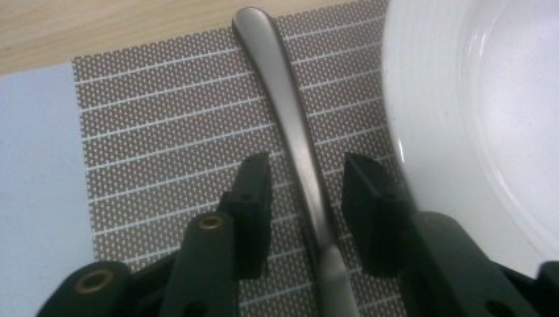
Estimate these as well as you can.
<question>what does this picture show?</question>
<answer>a black gripper is positioned around a long metal utensil handle lying on a striped mat, with a white dish beside it.</answer>
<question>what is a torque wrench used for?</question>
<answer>it's used to tighten bolts or nuts to a specific torque.</answer>
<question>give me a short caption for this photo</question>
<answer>gripper fingers on either side of a shiny metal utensil handle.</answer>
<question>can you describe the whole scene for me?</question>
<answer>a silver utensil handle lies on a dark mat with light stripes, and two black gripper fingers sit on either side of it. a round white dish is on the right, and a pale blue surface is on the left. some light wood shows along the top.</answer>
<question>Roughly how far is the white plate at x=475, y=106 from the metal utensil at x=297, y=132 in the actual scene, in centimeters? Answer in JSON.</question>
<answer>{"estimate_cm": 7.1}</answer>
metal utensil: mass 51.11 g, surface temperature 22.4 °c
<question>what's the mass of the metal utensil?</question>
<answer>the metal utensil has a mass of 51.11 g.</answer>
